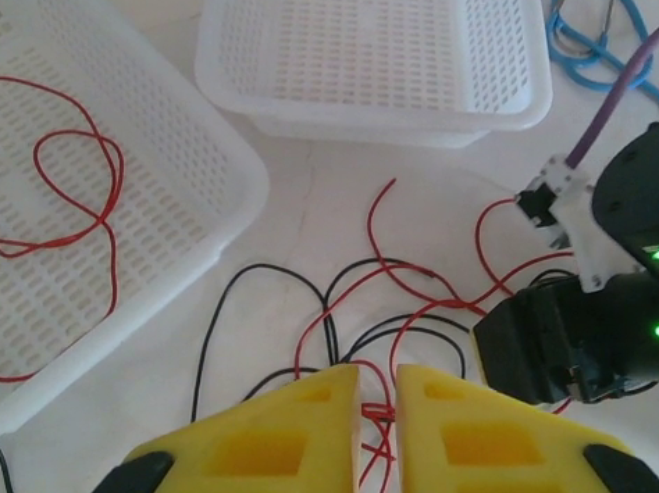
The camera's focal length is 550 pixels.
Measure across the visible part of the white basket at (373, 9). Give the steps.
Actual span ~ 26.5 cm
Edge pixels: (207, 2), (540, 2)
Span in the image = 540 - 207 = 333 px
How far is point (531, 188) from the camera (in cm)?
32.7
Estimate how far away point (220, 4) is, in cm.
41.6
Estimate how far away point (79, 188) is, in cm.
43.9
